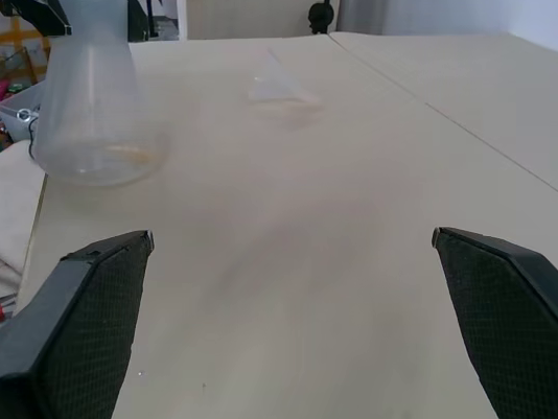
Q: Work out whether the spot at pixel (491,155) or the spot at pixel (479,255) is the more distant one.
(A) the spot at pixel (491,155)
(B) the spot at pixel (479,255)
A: (A)
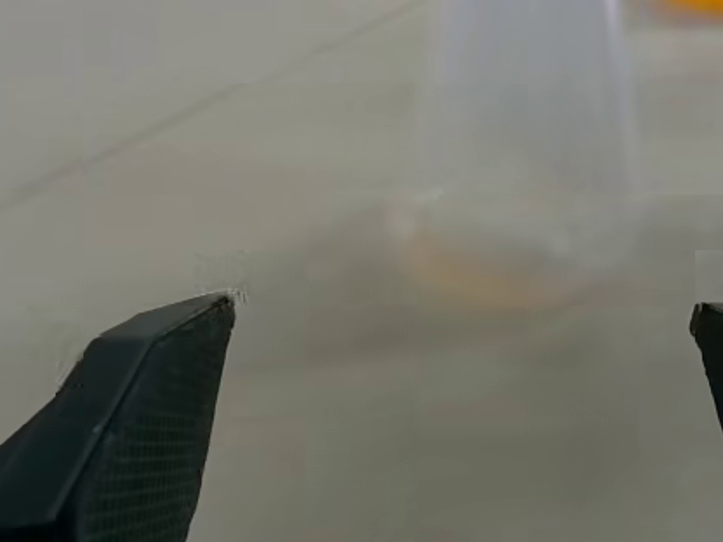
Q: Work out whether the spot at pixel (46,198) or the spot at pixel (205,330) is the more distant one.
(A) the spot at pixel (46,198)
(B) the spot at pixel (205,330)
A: (A)
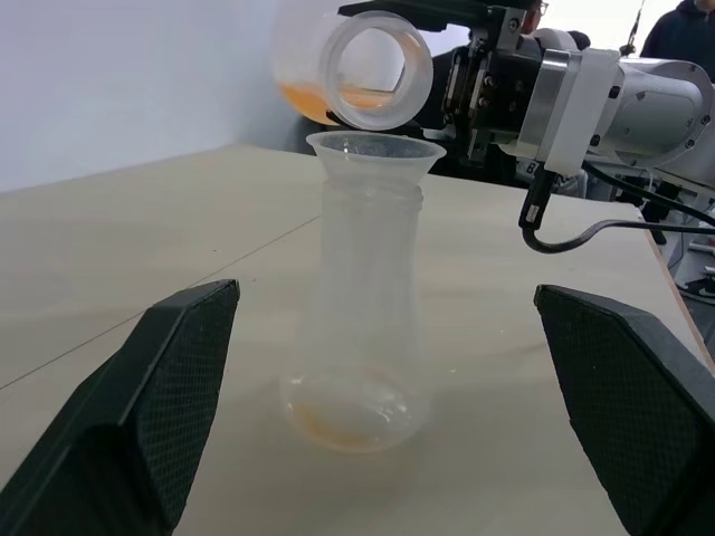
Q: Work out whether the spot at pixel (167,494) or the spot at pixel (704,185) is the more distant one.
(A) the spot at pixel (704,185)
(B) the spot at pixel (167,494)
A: (A)
